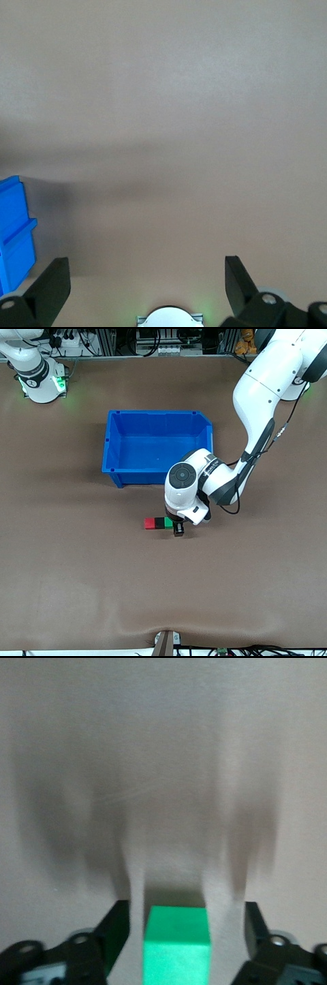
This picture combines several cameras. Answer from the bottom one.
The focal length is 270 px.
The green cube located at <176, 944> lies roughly 34 mm from the fingertips.
